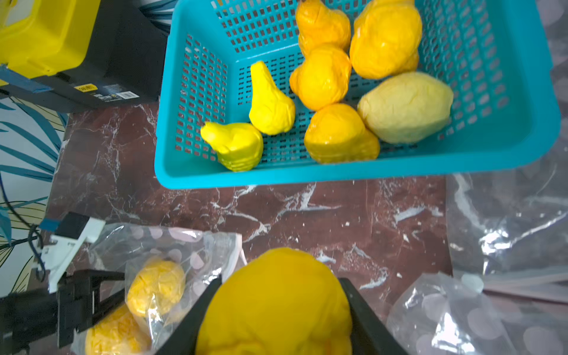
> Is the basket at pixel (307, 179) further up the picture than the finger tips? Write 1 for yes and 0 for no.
1
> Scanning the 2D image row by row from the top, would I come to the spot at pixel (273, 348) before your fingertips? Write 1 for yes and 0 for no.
0
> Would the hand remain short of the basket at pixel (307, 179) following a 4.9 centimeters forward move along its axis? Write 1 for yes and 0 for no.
1
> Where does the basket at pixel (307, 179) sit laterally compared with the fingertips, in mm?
right 24 millimeters
